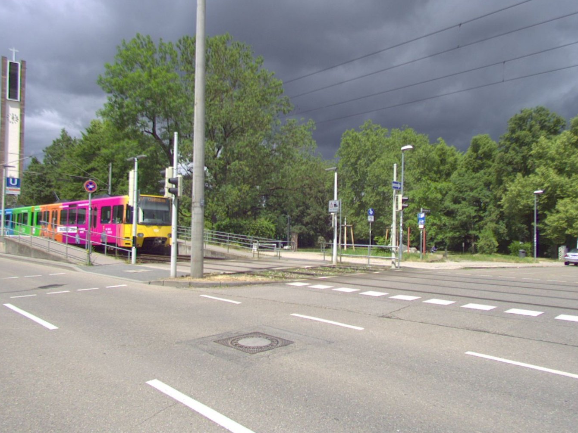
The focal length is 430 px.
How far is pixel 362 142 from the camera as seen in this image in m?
74.9

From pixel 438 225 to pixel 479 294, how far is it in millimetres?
26689

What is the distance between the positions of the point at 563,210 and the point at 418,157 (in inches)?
1162

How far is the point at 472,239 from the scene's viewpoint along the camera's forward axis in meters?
62.4

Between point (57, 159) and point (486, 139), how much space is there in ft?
196

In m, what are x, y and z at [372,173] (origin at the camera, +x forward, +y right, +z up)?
(67.23, 12.84, 6.39)

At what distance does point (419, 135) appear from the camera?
76008 millimetres

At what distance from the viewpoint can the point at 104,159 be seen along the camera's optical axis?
4334cm

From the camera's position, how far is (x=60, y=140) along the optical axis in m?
53.6

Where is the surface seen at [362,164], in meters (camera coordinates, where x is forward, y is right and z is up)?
(71.33, 11.93, 8.25)

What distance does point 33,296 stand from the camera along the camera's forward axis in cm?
952

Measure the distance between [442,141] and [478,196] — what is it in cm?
1886

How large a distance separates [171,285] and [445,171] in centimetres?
6914

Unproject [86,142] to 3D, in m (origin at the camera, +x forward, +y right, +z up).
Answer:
(43.01, -20.54, 7.31)

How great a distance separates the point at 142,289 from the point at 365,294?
5416 millimetres

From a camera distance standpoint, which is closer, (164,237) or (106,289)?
(106,289)

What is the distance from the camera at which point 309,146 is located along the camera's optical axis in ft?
156

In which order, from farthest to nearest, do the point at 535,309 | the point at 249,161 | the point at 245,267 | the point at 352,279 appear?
the point at 249,161 > the point at 245,267 > the point at 352,279 > the point at 535,309

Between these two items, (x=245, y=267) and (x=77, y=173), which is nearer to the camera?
(x=245, y=267)

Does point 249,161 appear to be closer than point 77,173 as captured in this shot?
Yes

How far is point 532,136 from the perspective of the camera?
174 ft

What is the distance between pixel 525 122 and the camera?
55287 mm

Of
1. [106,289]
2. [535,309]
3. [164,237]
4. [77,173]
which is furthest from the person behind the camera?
[77,173]
